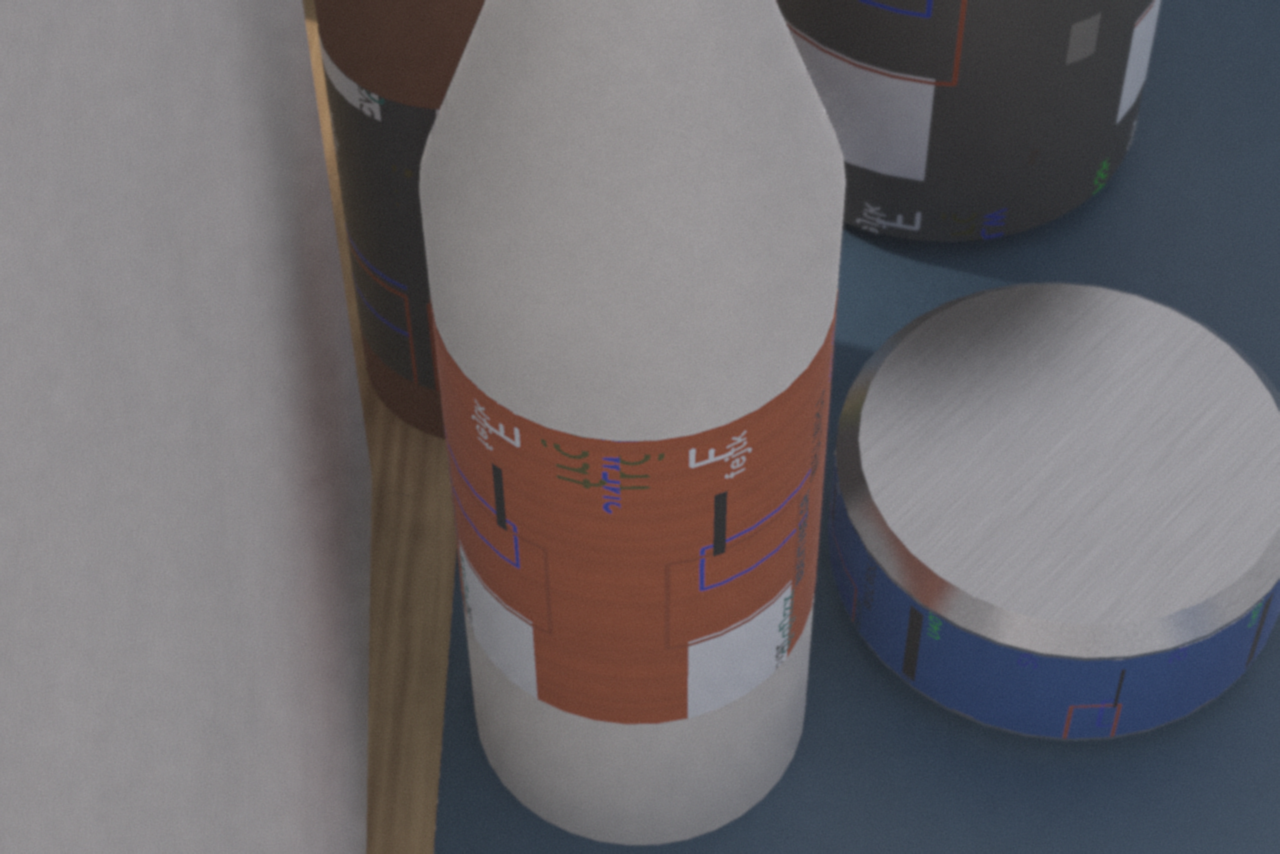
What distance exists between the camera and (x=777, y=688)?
1.444ft

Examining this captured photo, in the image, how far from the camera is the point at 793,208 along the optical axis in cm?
35.3

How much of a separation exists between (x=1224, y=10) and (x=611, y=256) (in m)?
0.29

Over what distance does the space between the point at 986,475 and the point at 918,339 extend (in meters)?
0.03

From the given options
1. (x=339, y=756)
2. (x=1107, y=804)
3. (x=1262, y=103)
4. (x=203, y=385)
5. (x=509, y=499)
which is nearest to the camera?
(x=203, y=385)

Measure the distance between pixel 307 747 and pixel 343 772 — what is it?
5.4 cm

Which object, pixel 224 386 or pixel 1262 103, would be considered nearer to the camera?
pixel 224 386

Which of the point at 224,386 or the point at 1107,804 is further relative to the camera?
the point at 1107,804

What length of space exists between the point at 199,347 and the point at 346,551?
0.17 metres

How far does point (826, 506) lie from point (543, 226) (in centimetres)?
17.2

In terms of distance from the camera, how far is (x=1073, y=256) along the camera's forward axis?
0.54m

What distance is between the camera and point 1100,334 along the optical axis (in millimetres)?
485

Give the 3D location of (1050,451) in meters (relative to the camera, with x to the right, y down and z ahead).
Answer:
(0.073, 0.004, 0.468)

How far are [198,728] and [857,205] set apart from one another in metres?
0.29

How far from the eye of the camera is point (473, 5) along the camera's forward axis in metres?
0.43

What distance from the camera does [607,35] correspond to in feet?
1.07

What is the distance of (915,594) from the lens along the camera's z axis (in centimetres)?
45.4

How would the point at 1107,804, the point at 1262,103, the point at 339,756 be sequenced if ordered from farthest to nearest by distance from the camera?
the point at 1262,103 > the point at 1107,804 > the point at 339,756

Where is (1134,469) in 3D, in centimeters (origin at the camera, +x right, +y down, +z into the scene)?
(8.8, 0.8, 46.6)

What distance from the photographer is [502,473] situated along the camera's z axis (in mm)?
387

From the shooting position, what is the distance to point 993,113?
51.0 cm

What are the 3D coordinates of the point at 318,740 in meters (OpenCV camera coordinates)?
(-0.047, 0.046, 0.386)

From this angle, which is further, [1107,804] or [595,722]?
[1107,804]
